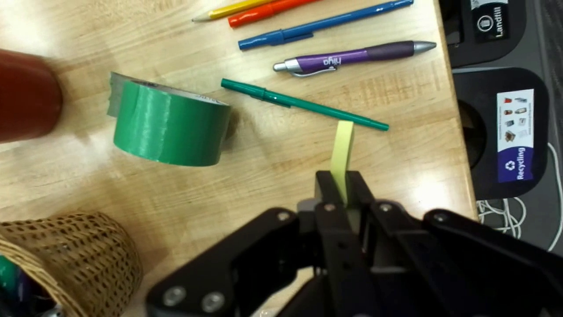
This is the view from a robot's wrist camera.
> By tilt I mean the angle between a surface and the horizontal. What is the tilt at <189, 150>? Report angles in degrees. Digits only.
39
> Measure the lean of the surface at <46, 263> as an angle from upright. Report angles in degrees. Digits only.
26
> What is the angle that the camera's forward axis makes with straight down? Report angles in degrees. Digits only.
11
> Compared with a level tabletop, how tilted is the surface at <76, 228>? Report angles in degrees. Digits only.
78
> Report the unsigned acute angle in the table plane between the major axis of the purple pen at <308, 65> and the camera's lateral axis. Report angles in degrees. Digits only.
8
